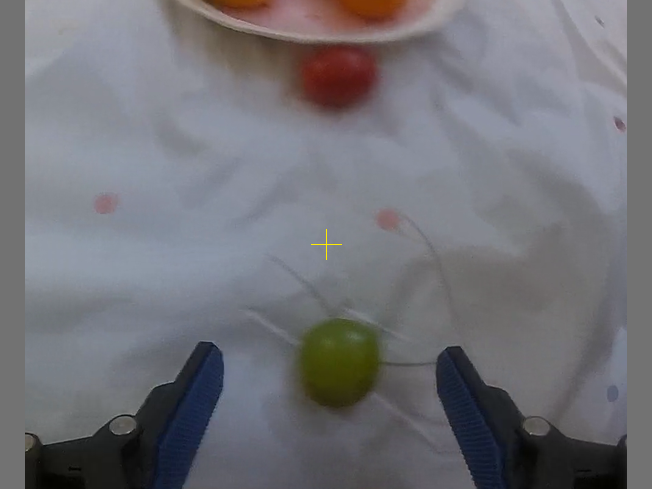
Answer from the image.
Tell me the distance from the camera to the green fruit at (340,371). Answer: 122 millimeters from the camera.
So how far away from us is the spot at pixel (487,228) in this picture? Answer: Close to 164 millimeters.
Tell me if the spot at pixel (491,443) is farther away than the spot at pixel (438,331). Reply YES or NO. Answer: NO
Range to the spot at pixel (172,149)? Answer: Roughly 161 millimeters from the viewpoint.
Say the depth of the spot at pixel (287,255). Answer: 153 millimeters.
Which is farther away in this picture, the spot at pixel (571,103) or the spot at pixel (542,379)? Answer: That's the spot at pixel (571,103).
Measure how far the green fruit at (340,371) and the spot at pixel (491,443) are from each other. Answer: I get 62 millimeters.
